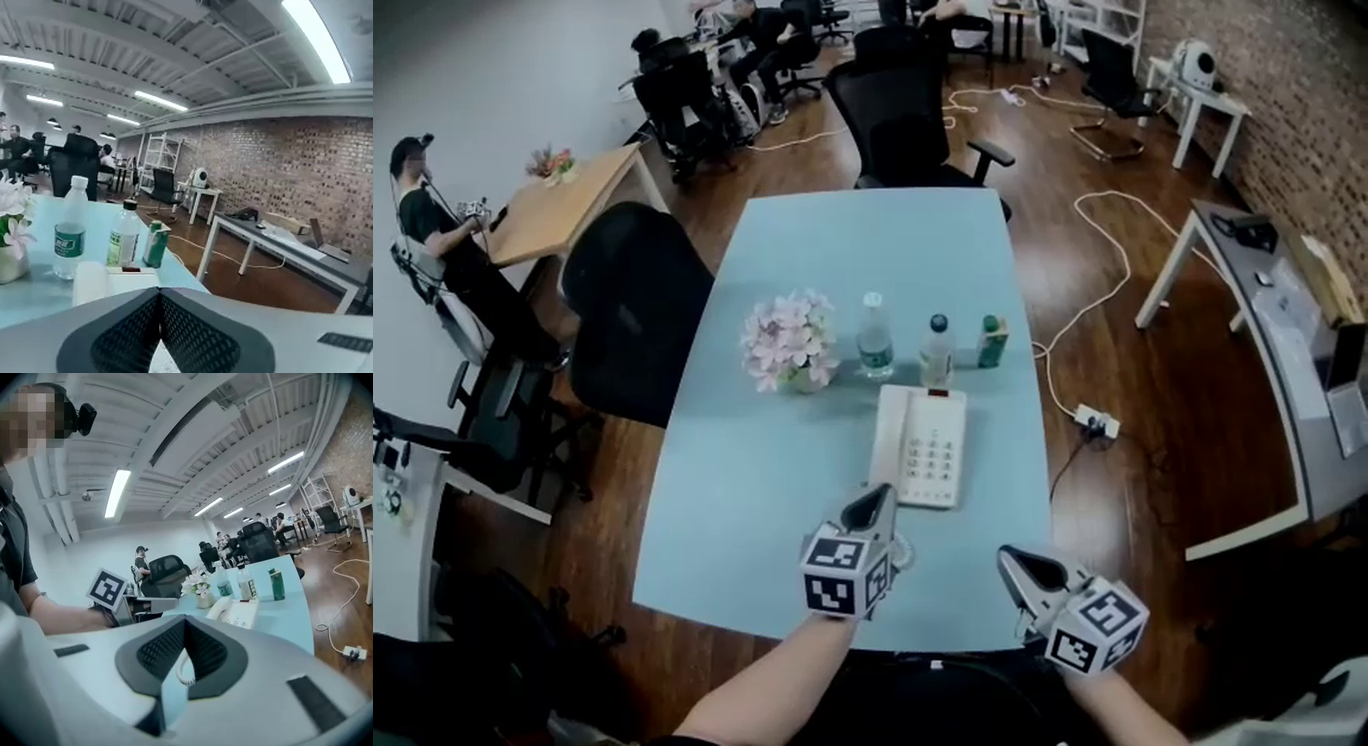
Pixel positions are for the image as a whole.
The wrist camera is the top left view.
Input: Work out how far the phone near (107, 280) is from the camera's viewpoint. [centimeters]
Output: The camera is 26.6cm from the phone near (107, 280).
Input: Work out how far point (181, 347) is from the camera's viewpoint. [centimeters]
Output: The camera is 6.9cm from point (181, 347).
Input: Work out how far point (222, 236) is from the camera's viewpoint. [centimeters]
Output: The camera is 332.0cm from point (222, 236).
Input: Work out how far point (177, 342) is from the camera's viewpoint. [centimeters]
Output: The camera is 7.2cm from point (177, 342).
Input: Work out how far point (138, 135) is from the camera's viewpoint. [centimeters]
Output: The camera is 567.3cm from point (138, 135).
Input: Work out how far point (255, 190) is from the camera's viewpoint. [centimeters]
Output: The camera is 342.9cm from point (255, 190).
